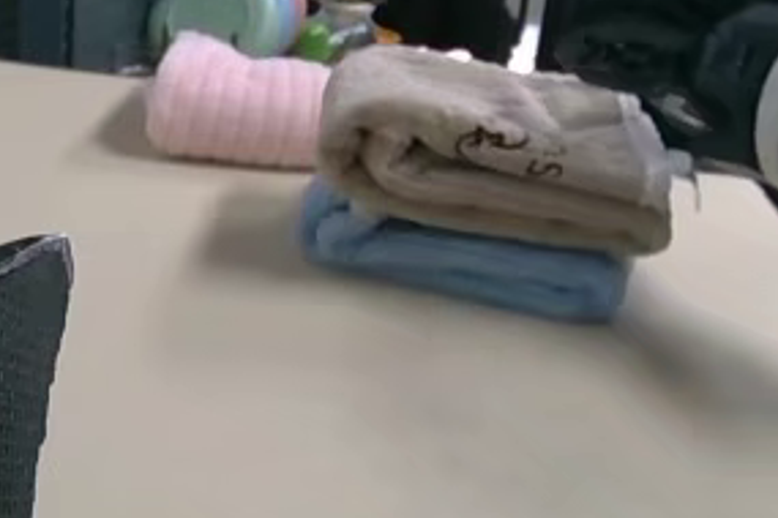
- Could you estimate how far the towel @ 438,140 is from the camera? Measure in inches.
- 17.5 in.
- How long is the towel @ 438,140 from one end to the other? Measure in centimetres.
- I'd say 14.4 cm.
